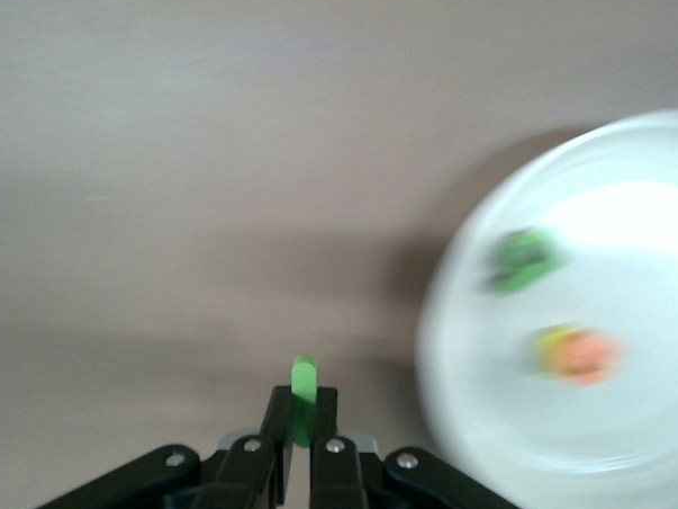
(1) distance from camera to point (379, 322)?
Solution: 0.216 meters.
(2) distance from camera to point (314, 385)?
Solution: 0.151 meters.
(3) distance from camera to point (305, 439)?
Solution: 0.151 meters.
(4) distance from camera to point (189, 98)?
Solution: 0.193 meters.
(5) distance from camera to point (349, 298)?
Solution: 0.213 meters.
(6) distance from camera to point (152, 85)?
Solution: 0.191 meters.
